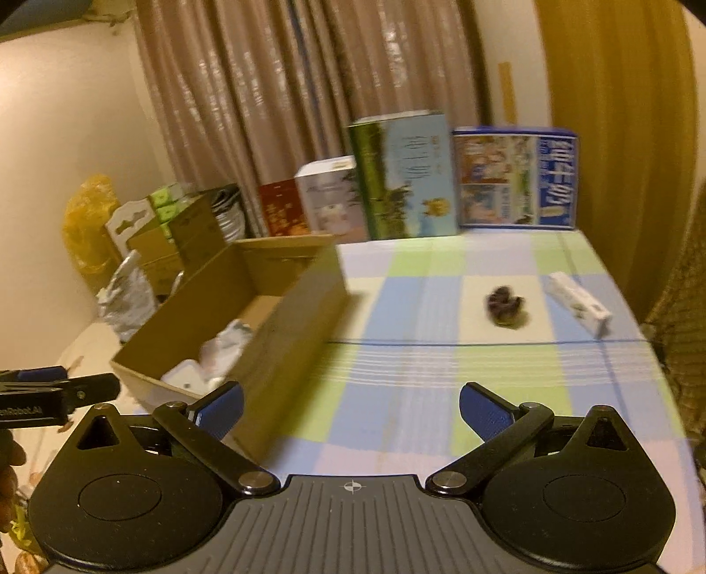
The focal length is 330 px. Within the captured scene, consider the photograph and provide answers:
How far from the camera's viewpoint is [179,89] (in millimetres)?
1455

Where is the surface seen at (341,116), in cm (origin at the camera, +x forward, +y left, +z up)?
(140.6, 5.1, 90.7)

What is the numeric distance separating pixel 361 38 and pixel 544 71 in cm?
104.0

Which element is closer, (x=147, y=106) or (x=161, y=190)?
(x=161, y=190)

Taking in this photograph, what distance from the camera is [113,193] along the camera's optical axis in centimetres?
128.2

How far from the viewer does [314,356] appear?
482 millimetres

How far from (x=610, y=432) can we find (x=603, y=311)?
0.434 metres

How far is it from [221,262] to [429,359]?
39.6 cm

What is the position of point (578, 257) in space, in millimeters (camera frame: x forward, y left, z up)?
(552, -457, 98)

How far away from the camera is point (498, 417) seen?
9.6 cm

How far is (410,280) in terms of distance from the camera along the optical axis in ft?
2.001

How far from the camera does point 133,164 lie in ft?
5.204

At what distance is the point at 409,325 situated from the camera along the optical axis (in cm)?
51.4

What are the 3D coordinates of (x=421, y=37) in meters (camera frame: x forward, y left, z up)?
(1.129, -0.318, 1.234)

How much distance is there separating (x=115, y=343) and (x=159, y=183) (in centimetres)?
118.8

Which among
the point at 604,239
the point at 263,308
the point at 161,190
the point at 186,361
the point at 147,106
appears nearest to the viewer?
the point at 186,361

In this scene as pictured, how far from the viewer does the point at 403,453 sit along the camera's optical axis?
1.124 feet

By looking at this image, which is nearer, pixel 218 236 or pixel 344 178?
pixel 344 178

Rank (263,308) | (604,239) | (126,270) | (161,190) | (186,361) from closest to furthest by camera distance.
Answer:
(186,361) → (263,308) → (604,239) → (126,270) → (161,190)

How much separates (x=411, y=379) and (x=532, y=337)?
191mm

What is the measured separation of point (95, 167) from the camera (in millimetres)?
1322

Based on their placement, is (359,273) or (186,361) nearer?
(186,361)

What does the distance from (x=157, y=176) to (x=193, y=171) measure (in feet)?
0.915
